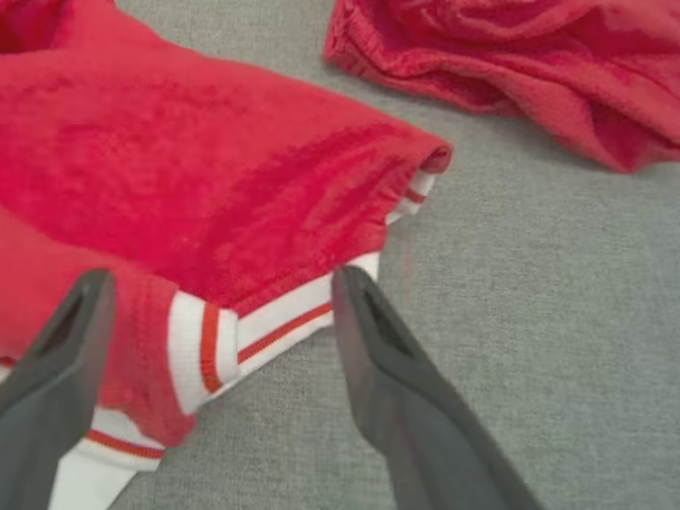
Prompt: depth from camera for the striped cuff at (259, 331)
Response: 0.184 metres

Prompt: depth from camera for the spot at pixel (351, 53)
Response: 0.240 metres

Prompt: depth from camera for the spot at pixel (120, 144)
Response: 0.182 metres

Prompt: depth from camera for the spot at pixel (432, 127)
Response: 0.249 metres

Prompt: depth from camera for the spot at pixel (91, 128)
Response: 0.182 metres

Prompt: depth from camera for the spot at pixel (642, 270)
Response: 0.239 metres

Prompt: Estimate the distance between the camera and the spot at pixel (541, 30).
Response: 0.235 metres

